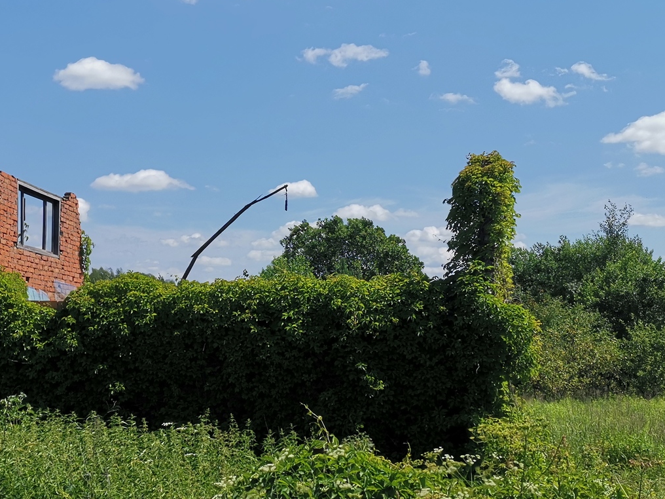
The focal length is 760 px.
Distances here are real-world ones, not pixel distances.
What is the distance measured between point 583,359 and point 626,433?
924 centimetres

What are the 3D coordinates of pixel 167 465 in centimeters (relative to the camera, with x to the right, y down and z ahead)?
(-151, 197, 677)

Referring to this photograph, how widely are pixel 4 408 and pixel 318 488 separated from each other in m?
6.48

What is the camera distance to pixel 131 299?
1114 centimetres

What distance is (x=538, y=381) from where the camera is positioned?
66.7 ft

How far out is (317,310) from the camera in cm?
1043

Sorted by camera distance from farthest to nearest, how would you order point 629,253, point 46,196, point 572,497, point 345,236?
point 345,236 → point 629,253 → point 46,196 → point 572,497

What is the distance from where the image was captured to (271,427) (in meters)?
10.5

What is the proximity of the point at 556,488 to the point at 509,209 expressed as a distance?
567 cm

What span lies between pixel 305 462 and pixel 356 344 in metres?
4.79

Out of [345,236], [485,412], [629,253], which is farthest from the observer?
[345,236]

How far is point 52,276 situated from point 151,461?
36.4 feet

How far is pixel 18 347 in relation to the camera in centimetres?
1135

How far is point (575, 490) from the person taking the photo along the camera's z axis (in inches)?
209

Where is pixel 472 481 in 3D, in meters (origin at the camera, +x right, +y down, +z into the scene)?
(1.11, 1.85, 6.12)

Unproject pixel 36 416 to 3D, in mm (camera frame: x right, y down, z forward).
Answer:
(-3740, 2108, 9289)

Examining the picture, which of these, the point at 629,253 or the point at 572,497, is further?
the point at 629,253

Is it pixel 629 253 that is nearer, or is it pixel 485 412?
pixel 485 412

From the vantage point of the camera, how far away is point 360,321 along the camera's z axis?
10.2 m

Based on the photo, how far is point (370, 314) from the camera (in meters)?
10.2

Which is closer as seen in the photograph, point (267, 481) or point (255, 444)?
point (267, 481)

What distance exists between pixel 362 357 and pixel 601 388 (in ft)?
47.0

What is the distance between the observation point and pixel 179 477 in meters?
6.30
